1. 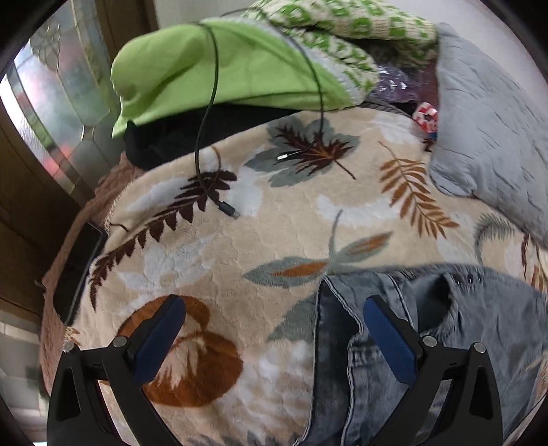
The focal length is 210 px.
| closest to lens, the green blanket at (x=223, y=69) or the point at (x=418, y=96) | the green blanket at (x=223, y=69) |
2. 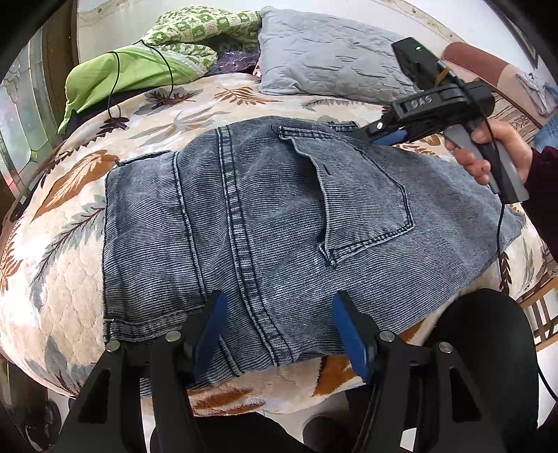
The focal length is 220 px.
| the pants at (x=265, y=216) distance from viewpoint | 12.6cm |
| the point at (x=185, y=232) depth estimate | 12.1cm |
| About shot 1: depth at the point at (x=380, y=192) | 24.7cm |
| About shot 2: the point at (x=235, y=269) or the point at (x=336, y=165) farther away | the point at (x=336, y=165) |
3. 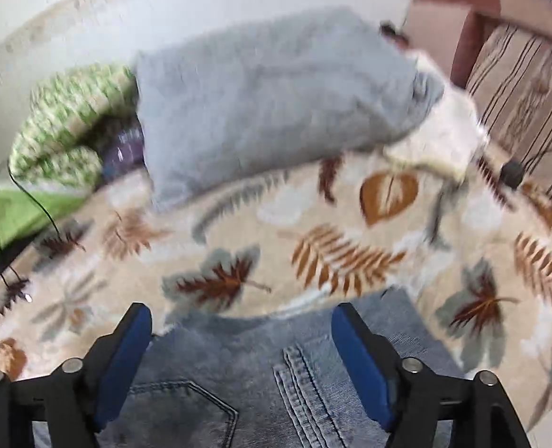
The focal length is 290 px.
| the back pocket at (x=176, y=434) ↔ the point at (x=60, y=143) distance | 62.9cm |
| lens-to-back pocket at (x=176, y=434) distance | 21.1cm |
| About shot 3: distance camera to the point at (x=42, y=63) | 62.5cm |
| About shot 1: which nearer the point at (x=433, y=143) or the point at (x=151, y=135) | the point at (x=151, y=135) |
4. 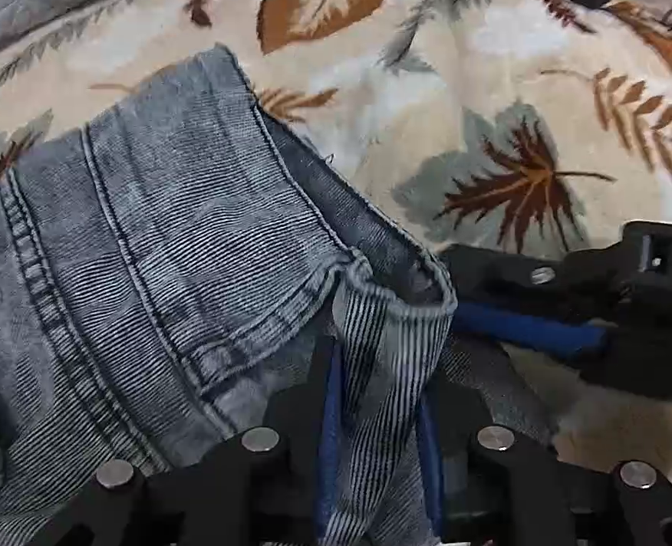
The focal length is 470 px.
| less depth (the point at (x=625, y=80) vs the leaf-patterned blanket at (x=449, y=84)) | the leaf-patterned blanket at (x=449, y=84) |
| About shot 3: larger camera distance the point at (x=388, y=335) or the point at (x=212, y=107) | the point at (x=212, y=107) |
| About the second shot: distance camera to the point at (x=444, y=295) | 12.3cm |
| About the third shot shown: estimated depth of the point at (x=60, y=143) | 50.8cm |
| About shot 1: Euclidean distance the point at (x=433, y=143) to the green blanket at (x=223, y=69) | 40.7cm |
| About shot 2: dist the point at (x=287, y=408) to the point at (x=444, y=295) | 14.9cm |
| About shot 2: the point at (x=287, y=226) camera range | 12.5cm |
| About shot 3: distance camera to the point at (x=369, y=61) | 51.9cm |
